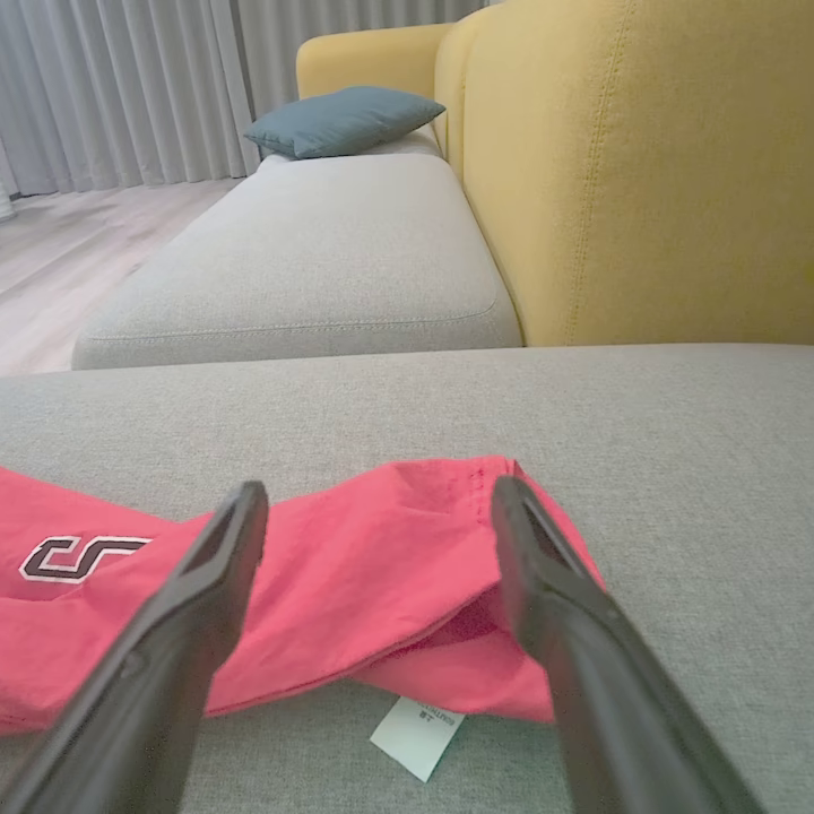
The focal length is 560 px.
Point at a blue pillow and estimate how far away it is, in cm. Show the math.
Position in the image: (328, 126)
Edges: (259, 144), (430, 99)
Size in the image = √((430 − 259)² + (144 − 99)²) = 177 px
True size ≈ 52.5 cm
Depth = focal length × true size ÷ size in the image = 560 × 52.5 ÷ 177 = 166.1 cm
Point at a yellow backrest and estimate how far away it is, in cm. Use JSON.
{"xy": [680, 148], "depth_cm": 46.6}
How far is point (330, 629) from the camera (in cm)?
20.5
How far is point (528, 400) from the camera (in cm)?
38.3
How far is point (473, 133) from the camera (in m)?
1.180
